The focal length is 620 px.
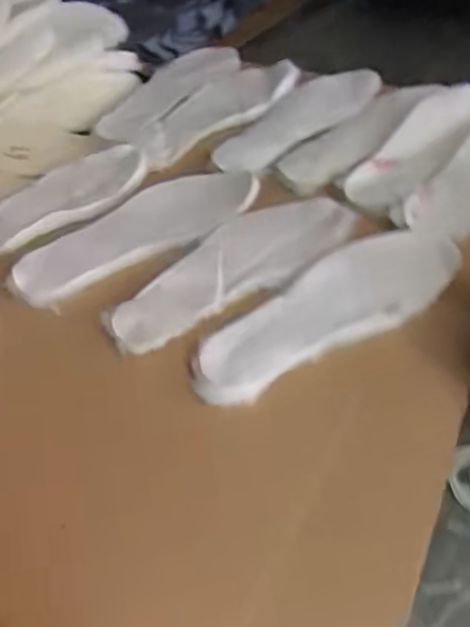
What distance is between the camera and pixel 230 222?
672 mm

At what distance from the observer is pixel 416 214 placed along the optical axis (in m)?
0.653

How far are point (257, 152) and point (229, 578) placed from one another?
0.489 m

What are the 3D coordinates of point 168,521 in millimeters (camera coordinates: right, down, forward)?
(-51, 158, 486)

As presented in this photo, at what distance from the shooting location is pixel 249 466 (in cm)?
50.3

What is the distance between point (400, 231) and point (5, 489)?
0.436 m

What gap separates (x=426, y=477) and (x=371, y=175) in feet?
1.147

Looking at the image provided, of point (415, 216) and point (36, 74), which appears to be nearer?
point (415, 216)

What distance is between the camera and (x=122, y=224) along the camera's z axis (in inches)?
26.24

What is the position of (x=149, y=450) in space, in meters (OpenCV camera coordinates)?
(-0.069, 0.111, 0.513)

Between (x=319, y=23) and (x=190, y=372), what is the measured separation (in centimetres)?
80.2

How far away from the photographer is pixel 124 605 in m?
0.447

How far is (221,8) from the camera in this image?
1.031m

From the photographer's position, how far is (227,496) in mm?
496

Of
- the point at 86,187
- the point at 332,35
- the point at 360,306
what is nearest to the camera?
the point at 360,306

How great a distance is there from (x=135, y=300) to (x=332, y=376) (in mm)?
200

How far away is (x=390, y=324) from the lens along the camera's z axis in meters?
0.576

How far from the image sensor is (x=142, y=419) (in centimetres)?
52.9

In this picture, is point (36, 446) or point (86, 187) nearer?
point (36, 446)

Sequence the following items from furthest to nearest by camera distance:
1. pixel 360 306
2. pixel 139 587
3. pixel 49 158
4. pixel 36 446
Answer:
pixel 49 158
pixel 360 306
pixel 36 446
pixel 139 587

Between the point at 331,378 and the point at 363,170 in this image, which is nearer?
the point at 331,378

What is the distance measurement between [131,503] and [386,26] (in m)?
0.903

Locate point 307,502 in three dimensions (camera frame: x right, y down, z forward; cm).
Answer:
(5.5, 14.1, 48.1)
